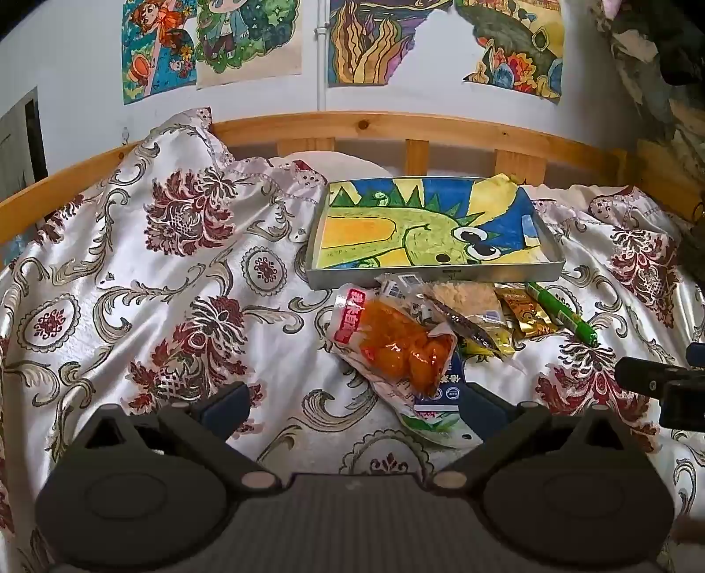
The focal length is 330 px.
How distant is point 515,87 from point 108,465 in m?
0.805

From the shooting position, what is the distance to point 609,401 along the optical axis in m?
0.220

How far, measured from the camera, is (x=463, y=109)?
0.574 metres

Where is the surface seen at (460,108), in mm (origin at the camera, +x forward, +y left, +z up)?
(575, -224, 420)

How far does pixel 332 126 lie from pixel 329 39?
20.9 centimetres

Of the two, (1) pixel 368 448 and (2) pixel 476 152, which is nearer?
(1) pixel 368 448

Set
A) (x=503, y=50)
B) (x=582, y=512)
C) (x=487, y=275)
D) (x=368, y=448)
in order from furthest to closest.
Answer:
(x=503, y=50), (x=487, y=275), (x=368, y=448), (x=582, y=512)

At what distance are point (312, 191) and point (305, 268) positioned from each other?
19.1cm

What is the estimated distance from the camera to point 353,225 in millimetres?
519

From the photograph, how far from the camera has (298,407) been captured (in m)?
0.250

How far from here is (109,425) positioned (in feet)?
0.227

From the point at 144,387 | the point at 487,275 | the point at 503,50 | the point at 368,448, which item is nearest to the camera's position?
the point at 368,448

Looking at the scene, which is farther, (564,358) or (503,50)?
(503,50)

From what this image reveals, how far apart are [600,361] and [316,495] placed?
0.308 meters

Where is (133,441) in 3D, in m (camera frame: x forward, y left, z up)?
(0.063, 0.055, -0.034)

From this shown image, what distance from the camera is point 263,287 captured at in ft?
1.237

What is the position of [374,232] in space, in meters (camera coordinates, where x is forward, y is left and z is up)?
(0.502, -0.031, 0.117)

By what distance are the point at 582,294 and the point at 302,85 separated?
65.3 cm

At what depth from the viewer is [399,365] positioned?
26.1 cm

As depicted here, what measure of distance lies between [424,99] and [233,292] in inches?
21.87

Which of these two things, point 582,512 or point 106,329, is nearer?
point 582,512

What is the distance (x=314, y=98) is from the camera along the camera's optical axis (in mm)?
590

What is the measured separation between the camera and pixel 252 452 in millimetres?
214
